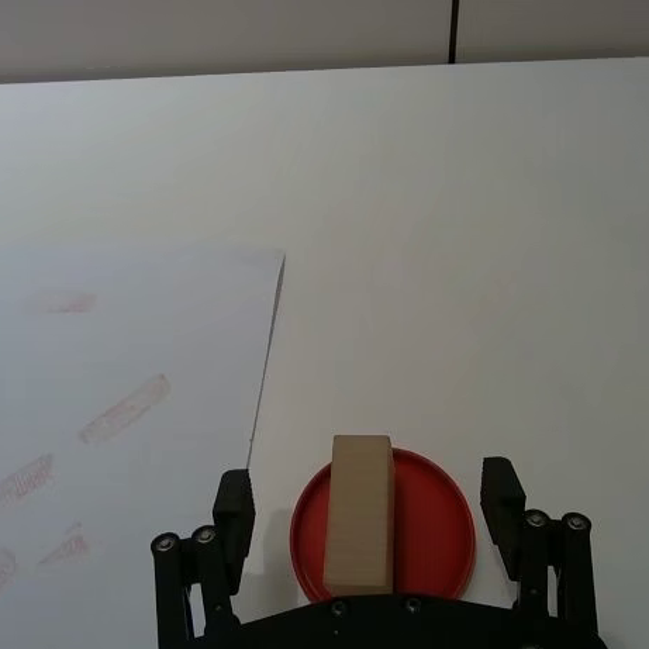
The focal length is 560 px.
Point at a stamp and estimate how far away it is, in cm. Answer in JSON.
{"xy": [361, 511], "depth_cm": 16.8}
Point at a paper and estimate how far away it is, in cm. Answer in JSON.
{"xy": [73, 408], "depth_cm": 24.5}
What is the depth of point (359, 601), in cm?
11.5
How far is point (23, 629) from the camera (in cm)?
19.4
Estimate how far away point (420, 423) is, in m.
0.233
